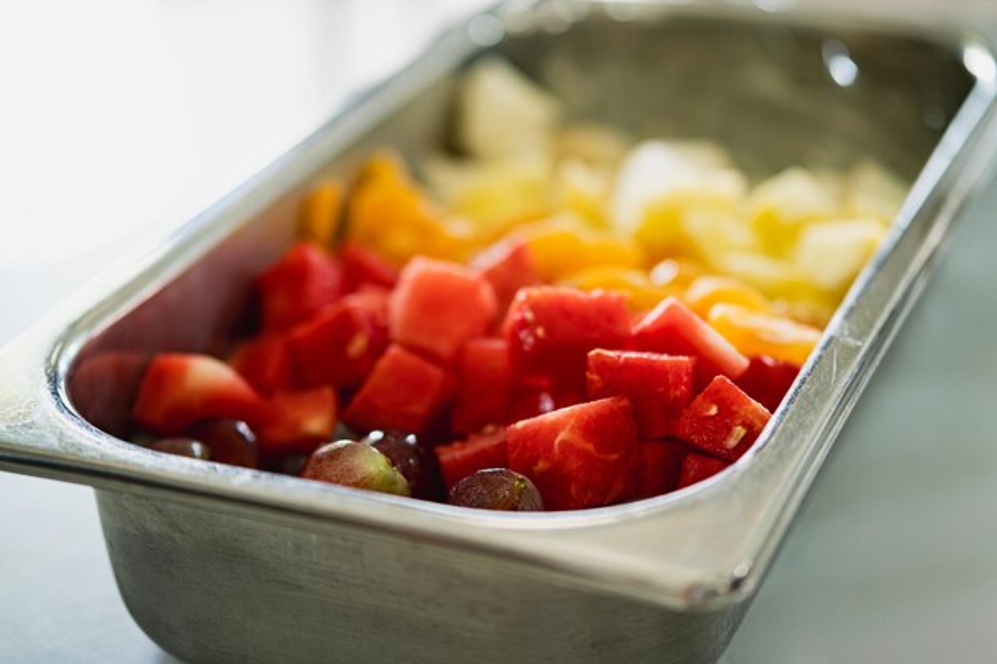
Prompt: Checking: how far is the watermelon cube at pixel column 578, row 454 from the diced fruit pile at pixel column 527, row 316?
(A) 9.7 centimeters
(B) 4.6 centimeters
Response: B

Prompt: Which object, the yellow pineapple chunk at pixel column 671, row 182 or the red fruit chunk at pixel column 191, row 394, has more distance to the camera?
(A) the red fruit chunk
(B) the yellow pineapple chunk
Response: B

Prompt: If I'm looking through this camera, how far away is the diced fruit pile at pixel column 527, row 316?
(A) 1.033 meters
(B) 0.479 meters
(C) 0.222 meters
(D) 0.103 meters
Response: B

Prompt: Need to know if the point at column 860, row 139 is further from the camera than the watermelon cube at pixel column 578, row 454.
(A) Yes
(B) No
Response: A

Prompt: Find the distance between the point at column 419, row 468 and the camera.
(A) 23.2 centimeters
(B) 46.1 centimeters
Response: B

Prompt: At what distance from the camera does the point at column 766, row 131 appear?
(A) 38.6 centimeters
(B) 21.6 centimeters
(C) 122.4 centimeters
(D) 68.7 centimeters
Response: D

